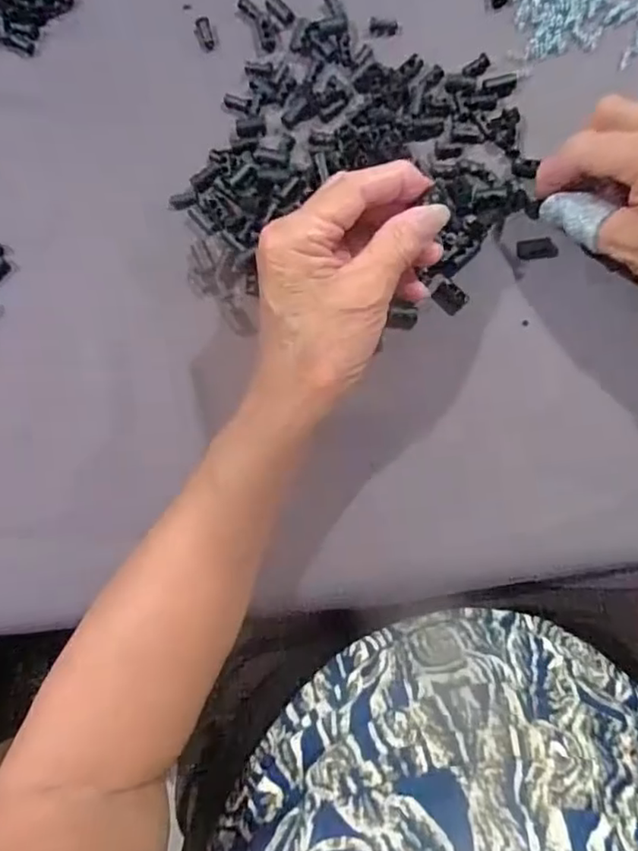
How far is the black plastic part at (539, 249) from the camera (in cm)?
34.6
